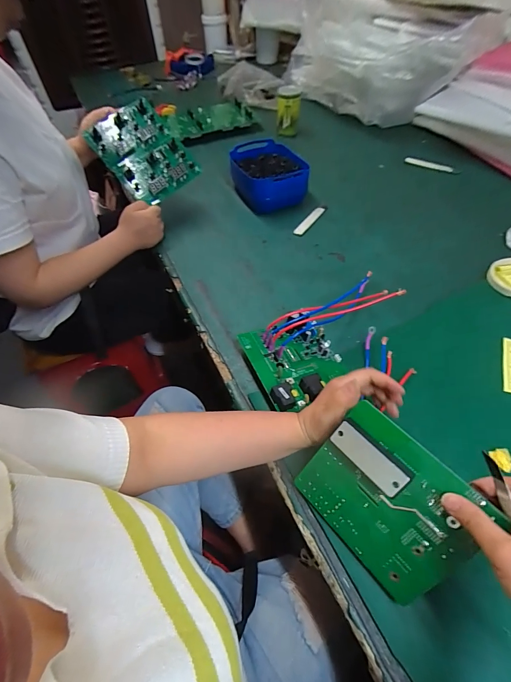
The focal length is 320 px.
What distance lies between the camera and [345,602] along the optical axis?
0.329m

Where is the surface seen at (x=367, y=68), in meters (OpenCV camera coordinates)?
(0.299, -0.733, 0.907)

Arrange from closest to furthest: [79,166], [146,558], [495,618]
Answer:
1. [146,558]
2. [495,618]
3. [79,166]

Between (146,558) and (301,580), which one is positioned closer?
(146,558)

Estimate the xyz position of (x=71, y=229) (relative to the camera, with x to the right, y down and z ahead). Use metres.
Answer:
(-0.392, -0.233, 0.661)

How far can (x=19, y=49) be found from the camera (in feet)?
4.906

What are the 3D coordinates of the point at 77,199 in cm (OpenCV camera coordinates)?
(-36.2, -28.4, 63.6)

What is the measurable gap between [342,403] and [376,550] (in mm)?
155

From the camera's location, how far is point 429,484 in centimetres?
30.5

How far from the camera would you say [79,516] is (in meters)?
0.222

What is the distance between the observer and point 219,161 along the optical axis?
3.128ft

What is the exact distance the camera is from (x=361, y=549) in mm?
337

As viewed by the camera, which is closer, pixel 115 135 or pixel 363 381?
pixel 363 381

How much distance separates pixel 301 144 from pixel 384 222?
1.730ft

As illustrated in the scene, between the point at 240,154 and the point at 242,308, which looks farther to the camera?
the point at 240,154

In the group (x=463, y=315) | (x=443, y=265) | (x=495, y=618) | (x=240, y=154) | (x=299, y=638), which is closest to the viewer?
(x=495, y=618)

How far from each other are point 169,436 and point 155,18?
7.875 feet

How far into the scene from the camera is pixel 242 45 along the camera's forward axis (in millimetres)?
1585

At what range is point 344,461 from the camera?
35.4 centimetres

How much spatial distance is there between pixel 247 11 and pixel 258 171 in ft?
4.859

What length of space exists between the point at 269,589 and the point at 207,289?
51.6 cm

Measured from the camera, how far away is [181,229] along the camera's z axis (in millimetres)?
763

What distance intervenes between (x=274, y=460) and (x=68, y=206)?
619 mm
